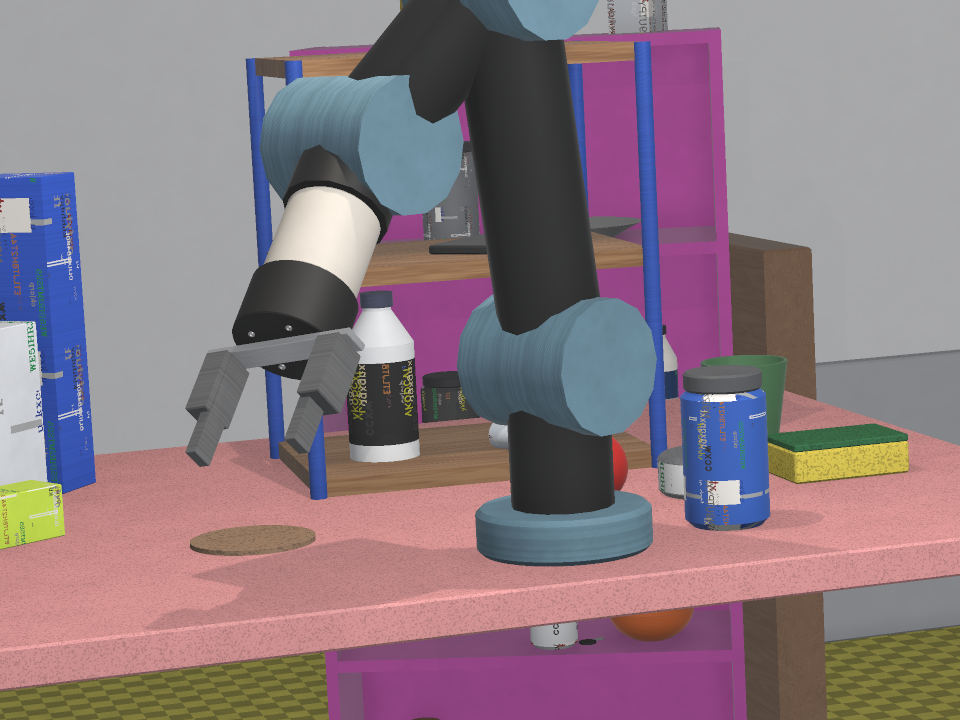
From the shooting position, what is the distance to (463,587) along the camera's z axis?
6.381ft

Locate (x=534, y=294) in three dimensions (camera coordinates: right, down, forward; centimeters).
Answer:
(4.1, -4.9, 199.2)

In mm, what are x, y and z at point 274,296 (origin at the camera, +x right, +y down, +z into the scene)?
(-145, -45, 1866)

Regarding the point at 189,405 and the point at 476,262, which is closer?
the point at 189,405

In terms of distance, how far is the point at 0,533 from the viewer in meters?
2.170

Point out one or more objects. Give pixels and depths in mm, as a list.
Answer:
- coaster (252, 540): 2137 mm
- bottle (383, 386): 2394 mm

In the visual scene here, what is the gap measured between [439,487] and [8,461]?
382 millimetres

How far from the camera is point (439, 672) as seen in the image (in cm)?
425.9

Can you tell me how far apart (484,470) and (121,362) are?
3637 mm

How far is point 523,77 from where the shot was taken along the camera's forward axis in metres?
1.954

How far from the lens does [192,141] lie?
582.5cm

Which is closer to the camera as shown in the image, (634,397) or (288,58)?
(634,397)

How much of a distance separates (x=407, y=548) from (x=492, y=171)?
320mm

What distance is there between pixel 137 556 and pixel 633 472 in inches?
19.33

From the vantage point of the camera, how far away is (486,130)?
1.973m

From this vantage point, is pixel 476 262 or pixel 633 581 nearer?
pixel 633 581

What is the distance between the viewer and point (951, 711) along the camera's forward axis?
4.738m

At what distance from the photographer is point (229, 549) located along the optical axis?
2106mm
